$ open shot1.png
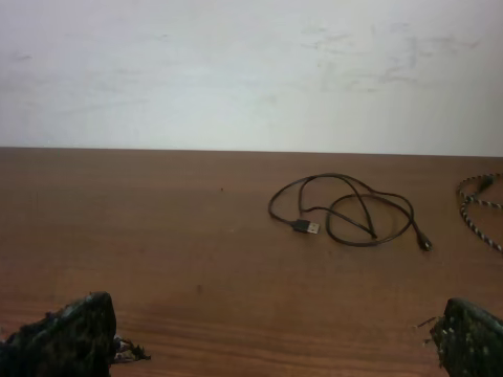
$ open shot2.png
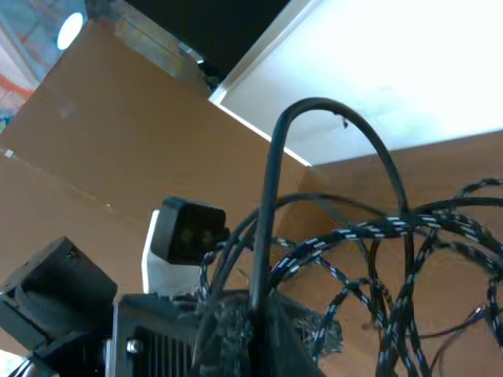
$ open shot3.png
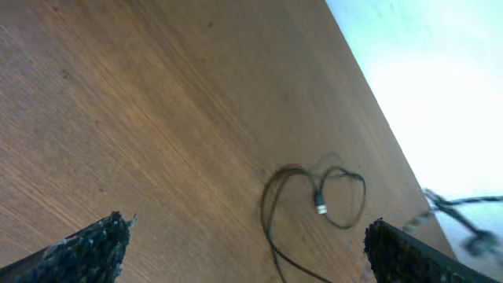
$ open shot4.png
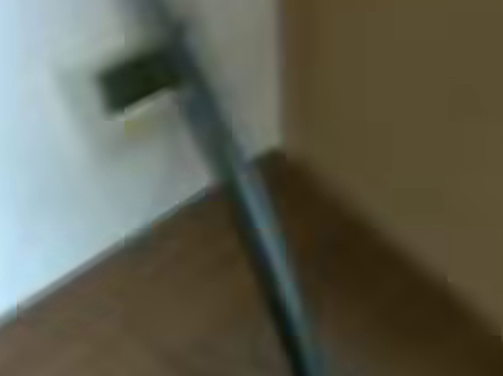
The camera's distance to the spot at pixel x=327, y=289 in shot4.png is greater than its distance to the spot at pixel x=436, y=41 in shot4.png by 155 millimeters.
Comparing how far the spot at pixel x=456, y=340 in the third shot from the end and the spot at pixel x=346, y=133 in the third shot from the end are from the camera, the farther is the spot at pixel x=346, y=133 in the third shot from the end.
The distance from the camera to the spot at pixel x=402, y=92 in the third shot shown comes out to 595 millimeters.
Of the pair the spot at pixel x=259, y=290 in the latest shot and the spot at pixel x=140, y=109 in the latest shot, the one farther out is the spot at pixel x=259, y=290 in the latest shot.
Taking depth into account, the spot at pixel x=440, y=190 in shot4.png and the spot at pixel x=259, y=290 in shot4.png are 240 millimeters apart.
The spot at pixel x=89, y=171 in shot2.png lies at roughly 881 millimeters from the camera.
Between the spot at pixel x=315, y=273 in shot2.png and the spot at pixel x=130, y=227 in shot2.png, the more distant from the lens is the spot at pixel x=130, y=227 in shot2.png.
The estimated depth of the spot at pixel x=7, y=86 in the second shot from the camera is 2151 millimeters.
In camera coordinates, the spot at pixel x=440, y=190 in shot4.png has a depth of 579 millimeters.
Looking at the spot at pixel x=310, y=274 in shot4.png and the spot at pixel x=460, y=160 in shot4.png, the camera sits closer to the spot at pixel x=460, y=160 in shot4.png.
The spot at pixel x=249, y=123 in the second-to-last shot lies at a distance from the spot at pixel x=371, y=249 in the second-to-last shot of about 266 millimeters.
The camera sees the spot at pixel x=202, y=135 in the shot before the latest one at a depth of 301 millimeters.
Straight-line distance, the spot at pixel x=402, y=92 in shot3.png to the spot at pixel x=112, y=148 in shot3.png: 613 millimeters.
